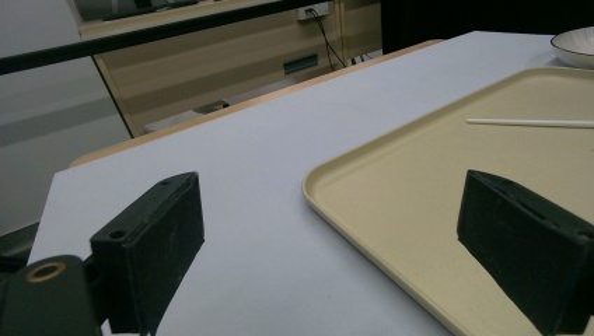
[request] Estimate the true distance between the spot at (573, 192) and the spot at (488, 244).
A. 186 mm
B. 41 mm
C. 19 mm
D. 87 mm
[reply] A
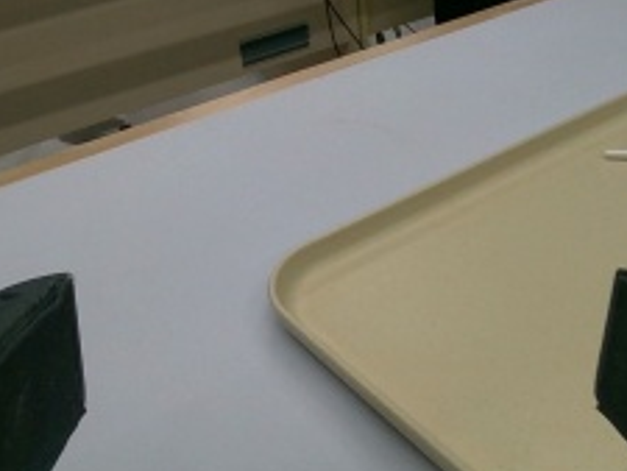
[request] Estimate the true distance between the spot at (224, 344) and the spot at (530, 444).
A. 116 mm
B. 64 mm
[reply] A
